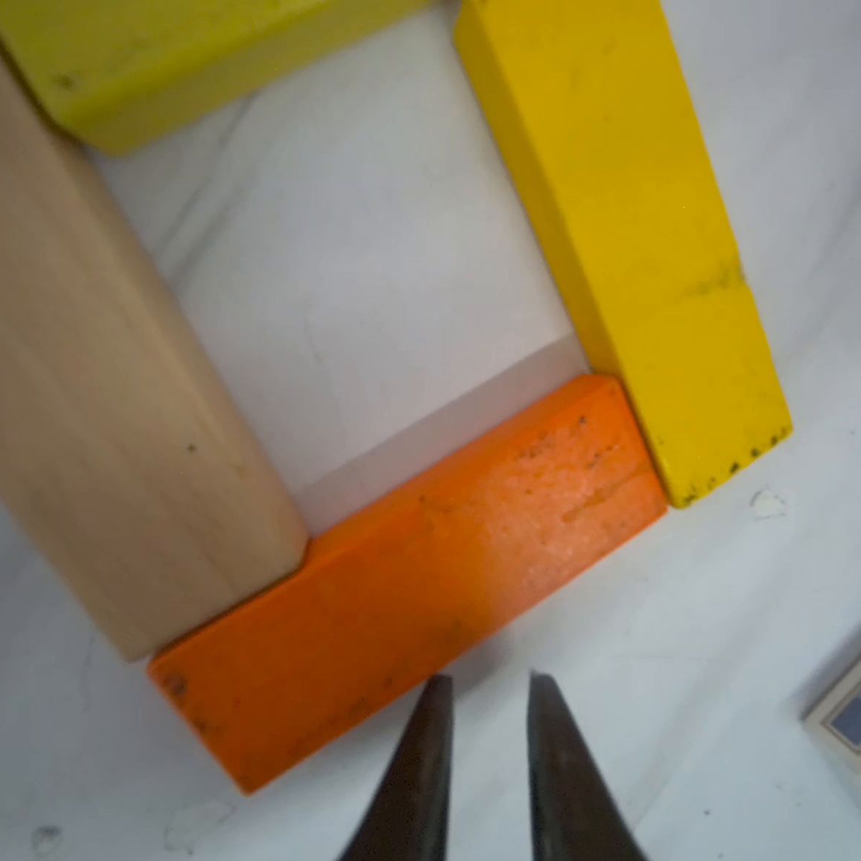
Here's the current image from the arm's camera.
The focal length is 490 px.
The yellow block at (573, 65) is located 10.6 centimeters from the end effector's fingertips.
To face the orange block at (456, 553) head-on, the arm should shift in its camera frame up.
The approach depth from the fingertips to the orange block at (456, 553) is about 0.6 centimeters.
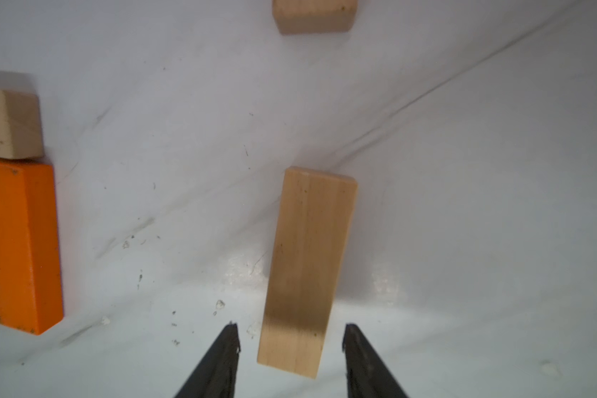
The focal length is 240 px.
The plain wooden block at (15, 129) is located 14.7 centimeters from the end effector's fingertips.
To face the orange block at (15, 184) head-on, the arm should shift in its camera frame up.
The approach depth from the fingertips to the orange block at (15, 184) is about 3.7 centimeters.
